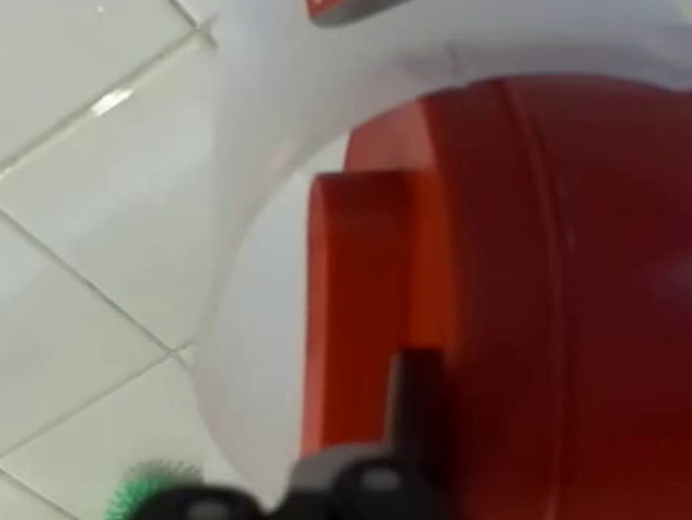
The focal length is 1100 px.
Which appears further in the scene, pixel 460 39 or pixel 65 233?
pixel 65 233

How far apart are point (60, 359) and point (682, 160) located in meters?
0.38

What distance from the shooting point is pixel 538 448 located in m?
0.15

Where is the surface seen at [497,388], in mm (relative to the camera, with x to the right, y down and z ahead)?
(21, 17, 147)

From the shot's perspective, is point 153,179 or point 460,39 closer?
point 460,39

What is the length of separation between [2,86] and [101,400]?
162 millimetres

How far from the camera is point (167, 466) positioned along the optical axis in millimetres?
542

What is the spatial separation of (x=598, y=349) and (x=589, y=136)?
0.112ft

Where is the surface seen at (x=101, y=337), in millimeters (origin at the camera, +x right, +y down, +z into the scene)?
(-105, 34, 489)

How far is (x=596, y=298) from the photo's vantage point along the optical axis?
0.490ft

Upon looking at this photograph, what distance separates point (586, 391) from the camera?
147mm

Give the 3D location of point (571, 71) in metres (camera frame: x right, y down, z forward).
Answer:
(0.037, -0.031, 0.179)

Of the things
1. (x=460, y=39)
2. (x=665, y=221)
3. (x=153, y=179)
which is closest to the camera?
(x=665, y=221)

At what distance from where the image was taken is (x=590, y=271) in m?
0.15

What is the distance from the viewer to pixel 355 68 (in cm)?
19.5

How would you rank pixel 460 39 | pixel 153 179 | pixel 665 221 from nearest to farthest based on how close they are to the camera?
pixel 665 221, pixel 460 39, pixel 153 179

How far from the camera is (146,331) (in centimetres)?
48.9

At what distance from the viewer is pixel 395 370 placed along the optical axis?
153 mm

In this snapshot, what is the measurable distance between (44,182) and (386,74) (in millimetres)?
279

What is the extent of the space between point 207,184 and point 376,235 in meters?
0.28

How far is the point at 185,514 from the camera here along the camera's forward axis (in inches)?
4.51

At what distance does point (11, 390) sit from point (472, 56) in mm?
377

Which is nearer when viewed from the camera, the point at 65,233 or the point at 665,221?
the point at 665,221
